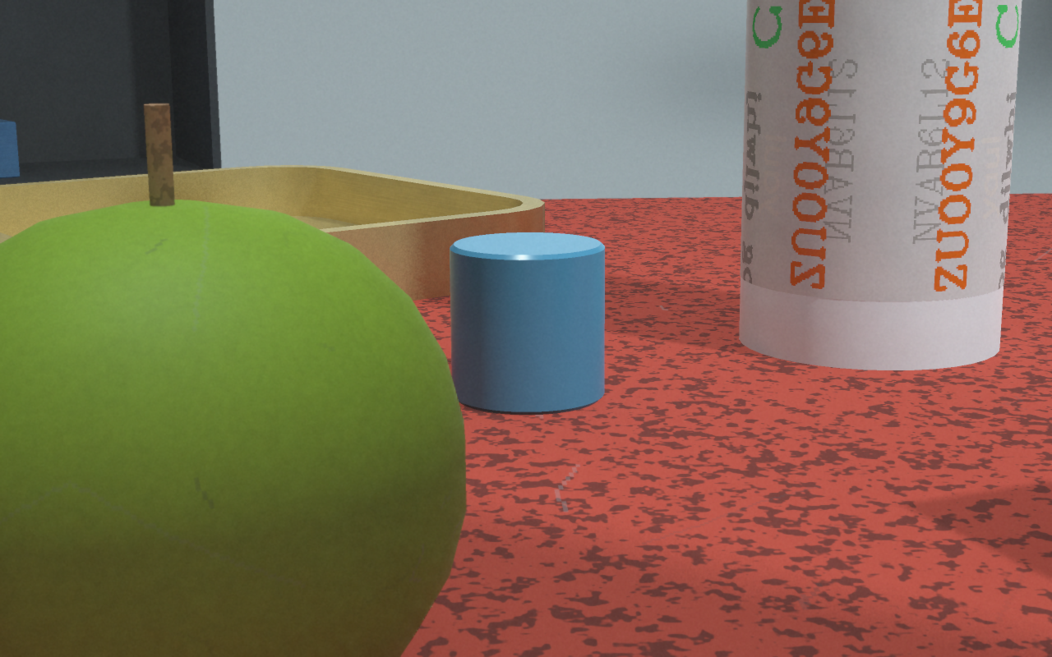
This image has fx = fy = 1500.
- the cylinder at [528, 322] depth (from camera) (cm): 28.0
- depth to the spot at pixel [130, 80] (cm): 145.9
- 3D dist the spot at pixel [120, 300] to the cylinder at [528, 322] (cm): 15.1
